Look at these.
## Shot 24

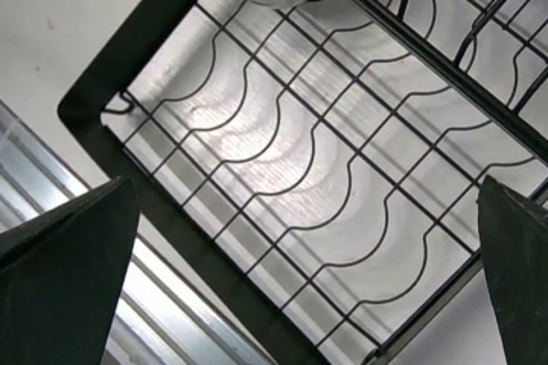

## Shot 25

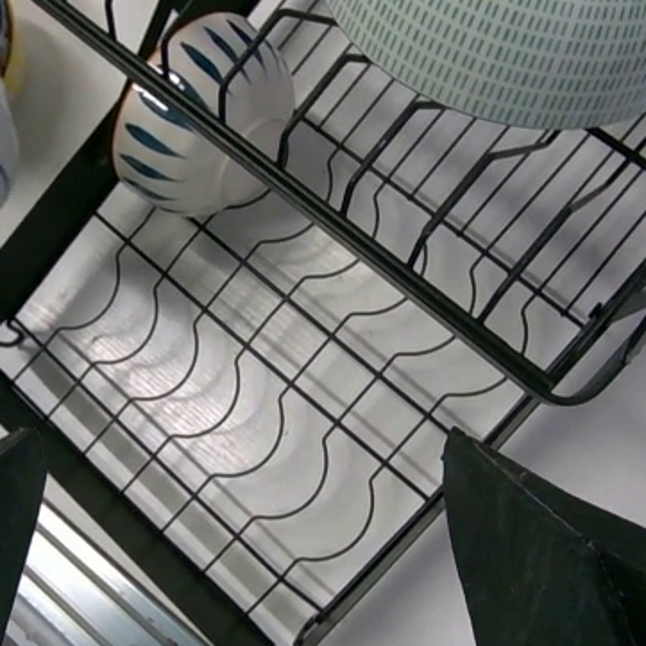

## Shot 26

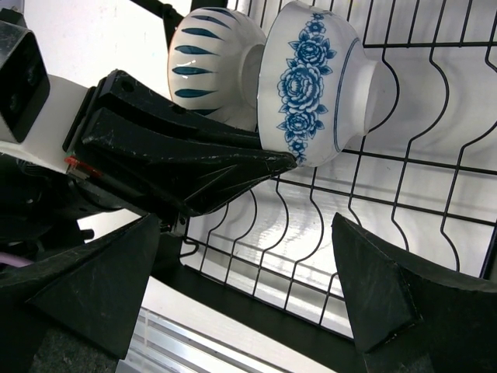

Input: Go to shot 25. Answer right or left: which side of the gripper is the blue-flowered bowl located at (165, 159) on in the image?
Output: Left
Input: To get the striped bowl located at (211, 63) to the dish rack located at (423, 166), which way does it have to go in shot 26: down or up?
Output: Down
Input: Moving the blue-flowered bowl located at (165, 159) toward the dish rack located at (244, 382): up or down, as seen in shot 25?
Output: Down
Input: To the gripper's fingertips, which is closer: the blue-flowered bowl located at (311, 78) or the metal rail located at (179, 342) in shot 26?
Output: The blue-flowered bowl
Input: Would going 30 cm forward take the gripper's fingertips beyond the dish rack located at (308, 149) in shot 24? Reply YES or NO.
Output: YES
